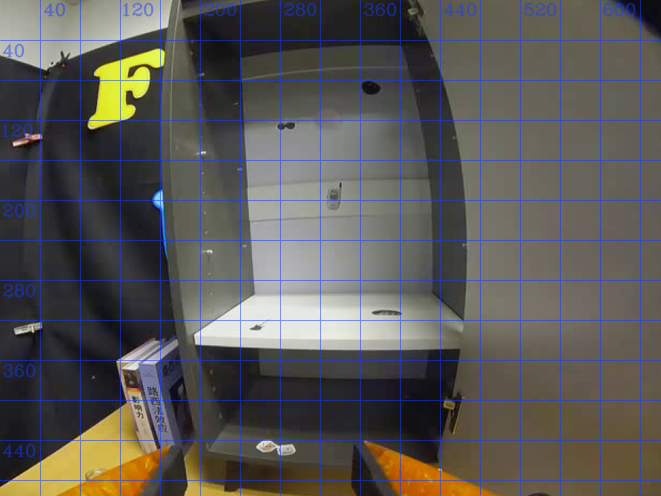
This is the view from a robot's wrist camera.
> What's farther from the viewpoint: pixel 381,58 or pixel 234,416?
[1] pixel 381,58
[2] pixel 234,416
1
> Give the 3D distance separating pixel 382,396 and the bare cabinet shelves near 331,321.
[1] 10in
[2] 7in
1
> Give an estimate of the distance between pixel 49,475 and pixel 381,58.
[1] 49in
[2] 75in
1
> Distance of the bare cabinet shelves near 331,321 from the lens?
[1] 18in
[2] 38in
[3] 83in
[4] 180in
1
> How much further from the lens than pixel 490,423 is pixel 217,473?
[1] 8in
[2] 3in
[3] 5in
1
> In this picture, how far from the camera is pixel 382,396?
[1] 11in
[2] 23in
2
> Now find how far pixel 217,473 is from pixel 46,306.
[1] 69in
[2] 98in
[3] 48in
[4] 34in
4
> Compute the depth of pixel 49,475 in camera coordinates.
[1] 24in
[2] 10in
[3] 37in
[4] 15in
4
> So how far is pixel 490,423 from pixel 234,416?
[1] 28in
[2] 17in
2
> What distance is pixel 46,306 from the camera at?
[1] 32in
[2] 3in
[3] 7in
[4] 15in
1
